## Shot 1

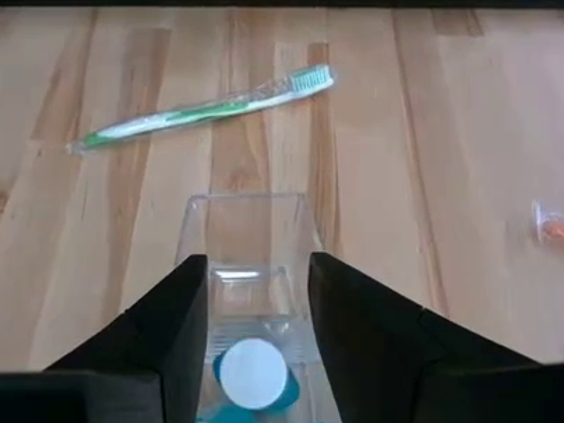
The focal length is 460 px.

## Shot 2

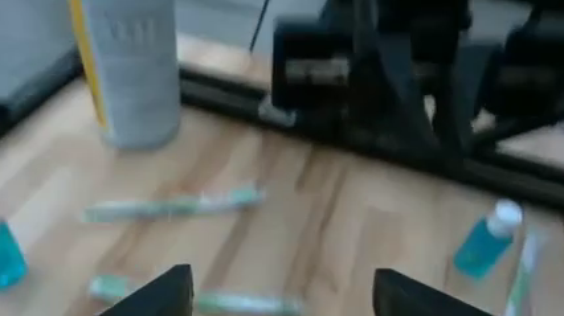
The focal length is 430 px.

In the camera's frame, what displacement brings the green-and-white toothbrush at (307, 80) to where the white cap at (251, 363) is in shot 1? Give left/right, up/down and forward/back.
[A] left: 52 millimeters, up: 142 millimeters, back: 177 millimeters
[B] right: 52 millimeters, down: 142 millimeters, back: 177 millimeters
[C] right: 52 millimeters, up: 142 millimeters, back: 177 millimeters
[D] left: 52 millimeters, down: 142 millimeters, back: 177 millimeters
D
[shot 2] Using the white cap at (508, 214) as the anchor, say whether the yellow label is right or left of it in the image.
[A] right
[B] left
B
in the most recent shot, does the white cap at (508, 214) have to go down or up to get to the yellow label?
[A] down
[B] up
B
